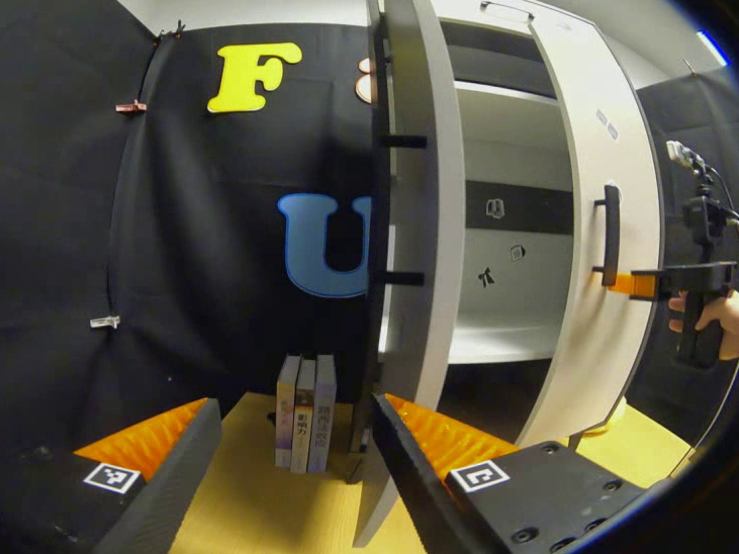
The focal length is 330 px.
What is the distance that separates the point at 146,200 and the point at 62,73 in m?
0.48

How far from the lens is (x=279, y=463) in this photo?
0.59 metres

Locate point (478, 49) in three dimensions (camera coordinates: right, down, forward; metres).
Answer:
(0.256, -0.491, 0.466)

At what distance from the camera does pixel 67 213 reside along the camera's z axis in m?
0.47

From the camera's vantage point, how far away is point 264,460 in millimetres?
601

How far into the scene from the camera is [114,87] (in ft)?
1.69

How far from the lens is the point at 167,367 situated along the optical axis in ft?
2.64

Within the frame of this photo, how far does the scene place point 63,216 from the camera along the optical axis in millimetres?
462

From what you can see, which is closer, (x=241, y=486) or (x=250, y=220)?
(x=241, y=486)

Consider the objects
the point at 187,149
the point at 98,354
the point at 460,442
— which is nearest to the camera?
the point at 460,442

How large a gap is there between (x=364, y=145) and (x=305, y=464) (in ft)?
2.97

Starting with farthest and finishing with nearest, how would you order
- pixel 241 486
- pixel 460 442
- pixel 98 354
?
1. pixel 98 354
2. pixel 241 486
3. pixel 460 442

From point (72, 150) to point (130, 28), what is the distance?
518mm

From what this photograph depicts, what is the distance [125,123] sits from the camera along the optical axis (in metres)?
0.60

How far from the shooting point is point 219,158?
76.2cm

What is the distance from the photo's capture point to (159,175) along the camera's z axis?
70.9 cm

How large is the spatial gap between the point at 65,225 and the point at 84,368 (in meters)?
0.42

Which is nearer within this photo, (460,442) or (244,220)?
(460,442)

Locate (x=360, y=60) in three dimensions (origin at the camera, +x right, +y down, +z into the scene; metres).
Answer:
(0.016, -0.748, 0.789)

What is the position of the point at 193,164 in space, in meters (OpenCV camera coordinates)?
(-0.473, -0.353, 0.740)

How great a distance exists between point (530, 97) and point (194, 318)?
996 millimetres

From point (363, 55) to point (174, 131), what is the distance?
0.65 meters

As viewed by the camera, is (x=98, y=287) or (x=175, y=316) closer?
(x=98, y=287)
